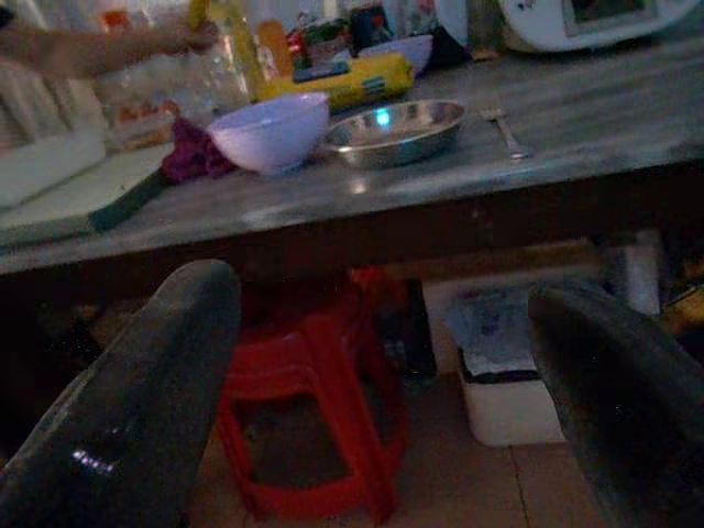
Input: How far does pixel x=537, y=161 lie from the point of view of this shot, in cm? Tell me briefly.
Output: Estimated at 37.3 centimetres.
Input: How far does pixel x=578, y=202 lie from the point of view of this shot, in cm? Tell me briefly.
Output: Estimated at 36.2 centimetres.
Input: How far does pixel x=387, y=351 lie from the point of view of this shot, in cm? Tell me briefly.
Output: Estimated at 111.4 centimetres.
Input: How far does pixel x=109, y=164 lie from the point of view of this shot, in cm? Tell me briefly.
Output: Estimated at 67.3 centimetres.
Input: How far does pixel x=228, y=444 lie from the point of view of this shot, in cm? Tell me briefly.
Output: Estimated at 82.9 centimetres.
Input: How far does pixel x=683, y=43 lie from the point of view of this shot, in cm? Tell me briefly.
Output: Estimated at 58.5 centimetres.
